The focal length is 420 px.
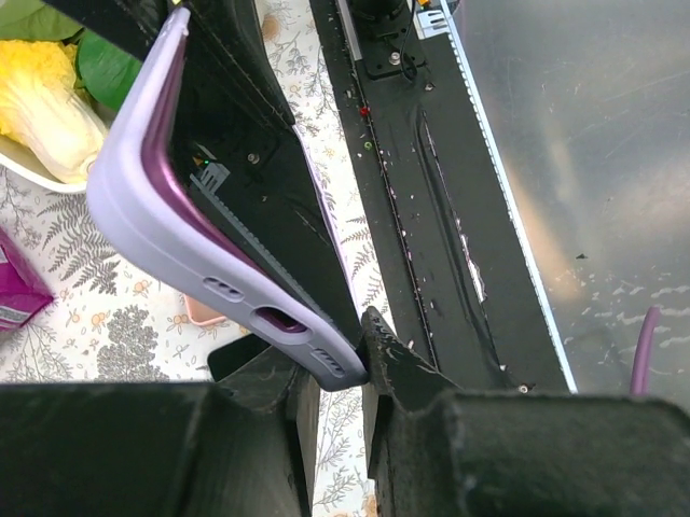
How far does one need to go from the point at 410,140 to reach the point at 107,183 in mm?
455

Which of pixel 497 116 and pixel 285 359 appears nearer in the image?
pixel 285 359

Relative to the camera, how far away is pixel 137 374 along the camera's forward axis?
17.96 inches

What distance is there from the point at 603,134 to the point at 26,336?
0.693 metres

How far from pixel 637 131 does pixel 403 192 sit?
0.272 meters

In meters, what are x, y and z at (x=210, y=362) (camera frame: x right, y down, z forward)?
(-0.145, 0.107, 0.448)

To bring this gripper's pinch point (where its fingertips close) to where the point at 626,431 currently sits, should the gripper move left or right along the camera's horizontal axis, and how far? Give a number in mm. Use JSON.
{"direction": "right", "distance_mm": 23}

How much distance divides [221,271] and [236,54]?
0.359ft

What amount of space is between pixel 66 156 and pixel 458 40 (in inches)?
17.80

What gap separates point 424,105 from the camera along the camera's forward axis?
0.491m

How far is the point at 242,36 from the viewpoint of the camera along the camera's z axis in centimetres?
14.4

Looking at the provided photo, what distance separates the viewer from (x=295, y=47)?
20.47 inches

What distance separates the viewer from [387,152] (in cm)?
48.5

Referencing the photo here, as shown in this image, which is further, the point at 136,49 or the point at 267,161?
the point at 267,161

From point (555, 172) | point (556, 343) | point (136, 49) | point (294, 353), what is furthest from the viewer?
point (555, 172)

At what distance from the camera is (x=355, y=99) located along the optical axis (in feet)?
1.668

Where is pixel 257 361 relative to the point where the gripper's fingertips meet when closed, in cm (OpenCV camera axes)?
(-1.8, 0.3, -5.6)

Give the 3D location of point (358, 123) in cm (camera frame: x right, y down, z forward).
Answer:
(1.4, -16.7, 50.3)

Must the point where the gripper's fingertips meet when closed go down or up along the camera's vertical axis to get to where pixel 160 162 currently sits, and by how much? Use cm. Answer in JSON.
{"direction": "up", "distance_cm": 3.5}

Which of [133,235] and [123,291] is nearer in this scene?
[133,235]

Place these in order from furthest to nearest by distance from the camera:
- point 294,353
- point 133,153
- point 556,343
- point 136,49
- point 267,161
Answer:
point 556,343 → point 267,161 → point 136,49 → point 294,353 → point 133,153

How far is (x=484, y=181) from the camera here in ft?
1.536

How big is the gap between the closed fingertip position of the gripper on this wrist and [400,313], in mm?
311

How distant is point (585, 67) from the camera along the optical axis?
48.6 centimetres

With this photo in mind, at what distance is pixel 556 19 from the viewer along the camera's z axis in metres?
0.500

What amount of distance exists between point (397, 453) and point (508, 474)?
0.034 metres

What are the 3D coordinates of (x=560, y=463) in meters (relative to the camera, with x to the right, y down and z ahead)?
(0.016, 0.015, 0.030)
